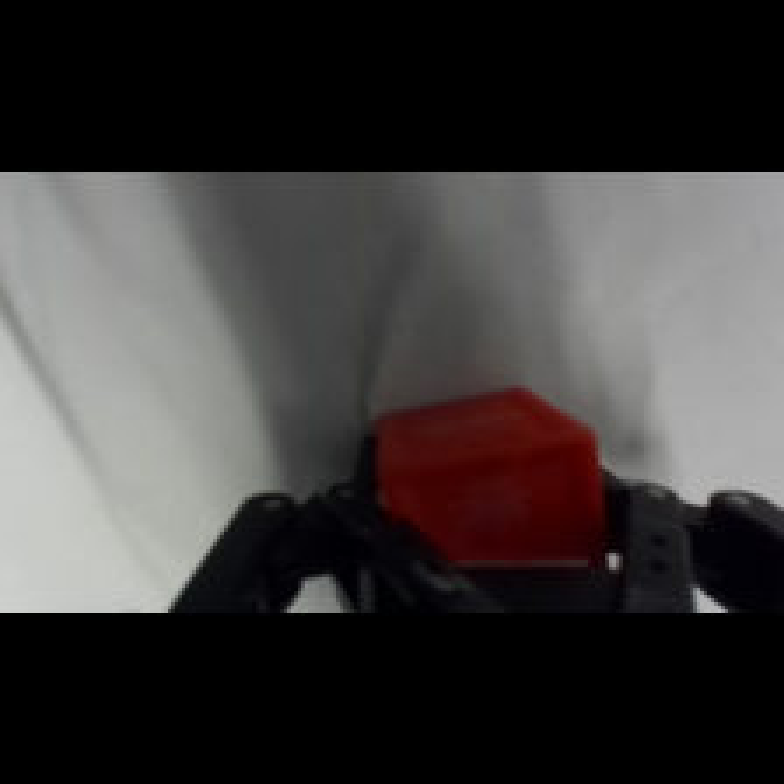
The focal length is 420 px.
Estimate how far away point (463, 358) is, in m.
0.146
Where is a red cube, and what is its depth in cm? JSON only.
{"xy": [491, 470], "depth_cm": 10.4}
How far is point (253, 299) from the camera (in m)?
0.141
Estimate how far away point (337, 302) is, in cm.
14.2
